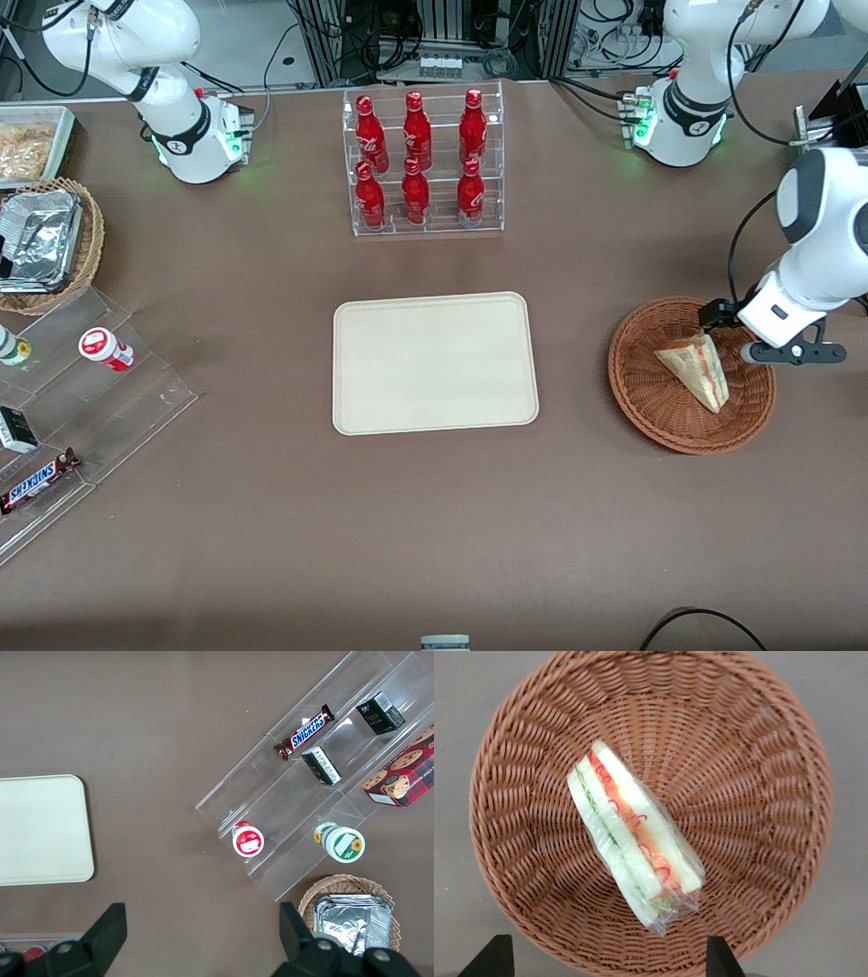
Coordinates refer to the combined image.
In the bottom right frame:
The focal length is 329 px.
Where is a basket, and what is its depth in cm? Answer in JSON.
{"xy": [533, 738], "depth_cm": 27.6}
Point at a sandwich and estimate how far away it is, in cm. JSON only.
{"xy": [633, 844], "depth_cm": 22.2}
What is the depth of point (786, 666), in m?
0.29
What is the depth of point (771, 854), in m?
0.30
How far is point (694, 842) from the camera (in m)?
0.31
